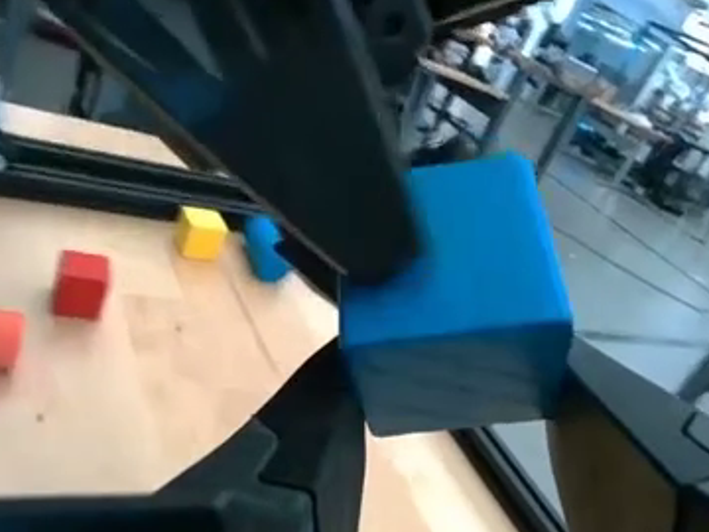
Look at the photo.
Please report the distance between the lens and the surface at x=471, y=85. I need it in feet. In this image, the depth of the surface at x=471, y=85 is roughly 11.3 ft.
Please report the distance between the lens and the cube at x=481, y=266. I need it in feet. In this image, the depth of the cube at x=481, y=266 is roughly 0.3 ft.
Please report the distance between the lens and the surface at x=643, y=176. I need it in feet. In this image, the depth of the surface at x=643, y=176 is roughly 16.7 ft.
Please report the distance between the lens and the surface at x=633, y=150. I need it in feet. In this image, the depth of the surface at x=633, y=150 is roughly 16.7 ft.
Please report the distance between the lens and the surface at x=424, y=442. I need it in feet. In this image, the depth of the surface at x=424, y=442 is roughly 1.4 ft.
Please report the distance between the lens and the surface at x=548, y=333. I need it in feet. In this image, the depth of the surface at x=548, y=333 is roughly 0.3 ft.
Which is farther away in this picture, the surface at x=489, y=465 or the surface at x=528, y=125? Checking the surface at x=489, y=465 against the surface at x=528, y=125, the farther from the camera turns out to be the surface at x=528, y=125.
